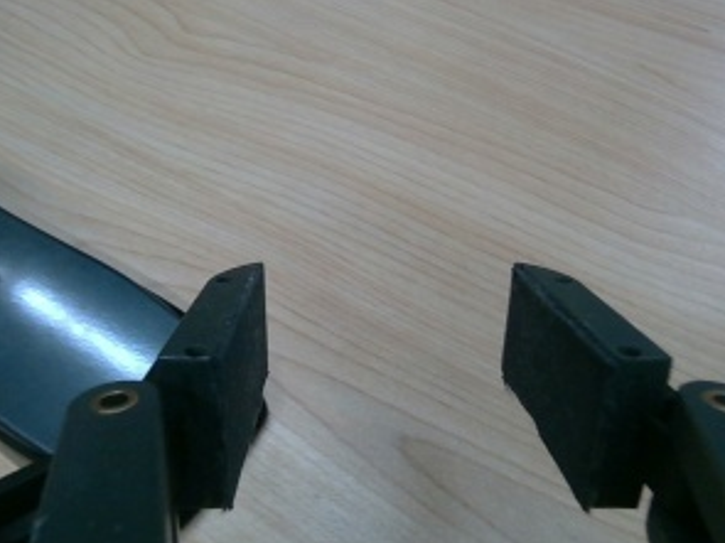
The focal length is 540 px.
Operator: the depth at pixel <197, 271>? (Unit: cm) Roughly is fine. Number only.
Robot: 17
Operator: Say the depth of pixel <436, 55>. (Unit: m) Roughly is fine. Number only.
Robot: 0.25
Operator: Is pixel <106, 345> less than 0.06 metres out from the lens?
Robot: No.
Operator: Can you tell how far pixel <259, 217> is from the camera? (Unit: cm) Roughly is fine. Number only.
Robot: 18
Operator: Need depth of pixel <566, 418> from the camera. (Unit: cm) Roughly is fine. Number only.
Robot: 8
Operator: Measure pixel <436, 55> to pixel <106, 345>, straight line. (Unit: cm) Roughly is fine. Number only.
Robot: 19
